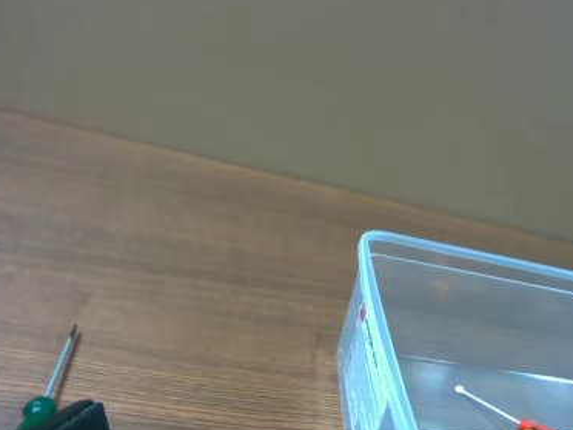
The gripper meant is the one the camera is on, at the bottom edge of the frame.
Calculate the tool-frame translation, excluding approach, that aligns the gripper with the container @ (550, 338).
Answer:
right: 0.159 meters, down: 0.166 meters
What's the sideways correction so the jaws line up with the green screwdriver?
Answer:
left: 0.161 meters
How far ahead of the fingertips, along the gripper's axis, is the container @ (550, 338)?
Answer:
roughly 0.254 meters
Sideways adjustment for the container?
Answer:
right: 0.159 meters
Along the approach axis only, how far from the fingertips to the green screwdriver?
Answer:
roughly 0.119 meters
